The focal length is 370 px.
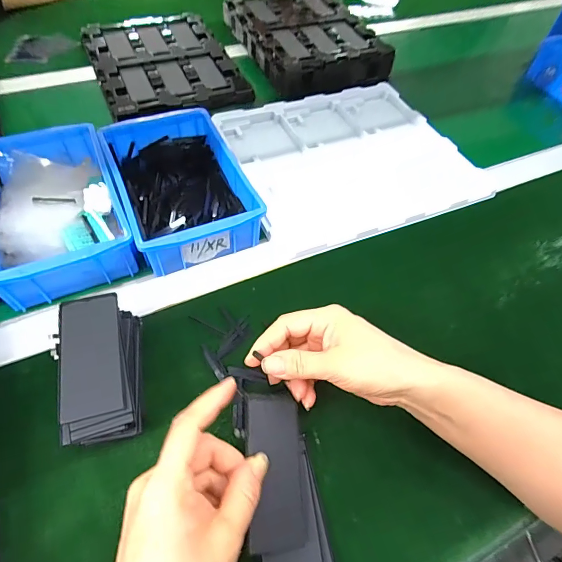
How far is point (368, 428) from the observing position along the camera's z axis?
0.325 meters

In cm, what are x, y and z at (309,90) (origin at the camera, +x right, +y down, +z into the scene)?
(4.7, -31.2, 61.3)

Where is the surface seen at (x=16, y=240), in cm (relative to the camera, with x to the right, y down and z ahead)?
(-26.6, -4.0, 37.6)

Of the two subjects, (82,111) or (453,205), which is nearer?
(453,205)

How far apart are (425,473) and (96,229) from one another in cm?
38.8

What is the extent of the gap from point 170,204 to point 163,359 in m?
0.188

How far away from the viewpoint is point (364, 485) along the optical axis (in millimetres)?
304

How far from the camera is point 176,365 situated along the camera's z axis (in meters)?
0.344

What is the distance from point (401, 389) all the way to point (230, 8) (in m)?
0.769

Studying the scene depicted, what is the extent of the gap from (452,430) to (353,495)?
0.310 ft

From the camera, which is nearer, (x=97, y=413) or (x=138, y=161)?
(x=97, y=413)

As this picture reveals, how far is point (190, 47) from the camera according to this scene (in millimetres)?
664

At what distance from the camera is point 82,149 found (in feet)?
1.497

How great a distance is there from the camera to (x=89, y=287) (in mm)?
389

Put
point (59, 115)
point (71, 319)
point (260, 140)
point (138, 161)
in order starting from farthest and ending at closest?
1. point (59, 115)
2. point (260, 140)
3. point (138, 161)
4. point (71, 319)

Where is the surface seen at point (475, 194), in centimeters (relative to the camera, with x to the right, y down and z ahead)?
(26.3, -11.7, 50.5)

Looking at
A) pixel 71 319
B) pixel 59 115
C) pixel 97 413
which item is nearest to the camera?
pixel 97 413

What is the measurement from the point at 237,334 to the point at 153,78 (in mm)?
474

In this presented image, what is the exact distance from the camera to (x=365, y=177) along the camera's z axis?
52.0 centimetres

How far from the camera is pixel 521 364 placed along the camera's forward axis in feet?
1.228

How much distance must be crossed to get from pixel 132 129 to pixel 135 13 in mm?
487

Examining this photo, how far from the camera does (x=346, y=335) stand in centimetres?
28.0

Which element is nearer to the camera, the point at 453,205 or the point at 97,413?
the point at 97,413
